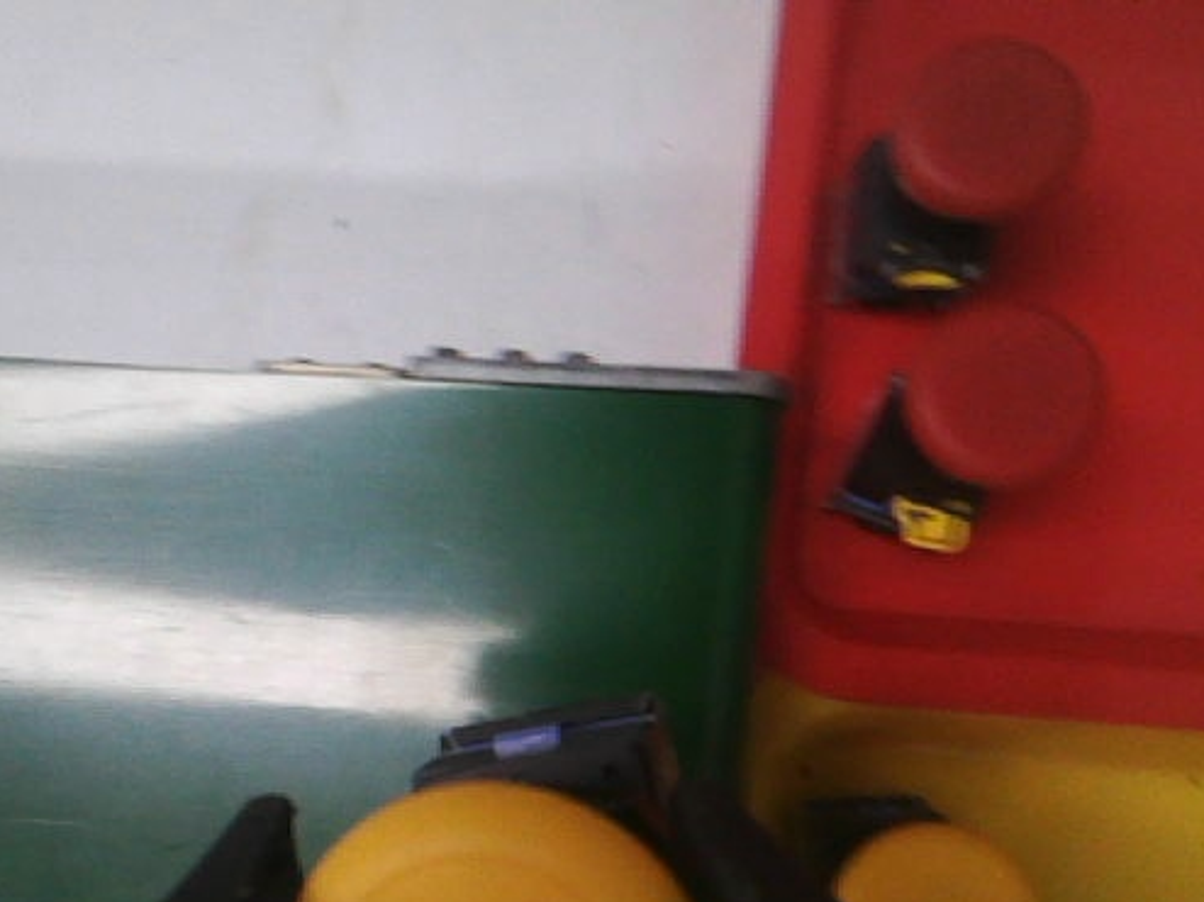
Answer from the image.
[INFO] the red button at [988, 132] width across: 0.033 m.
[INFO] the red button at [988, 132] or the red tray in front: The red button.
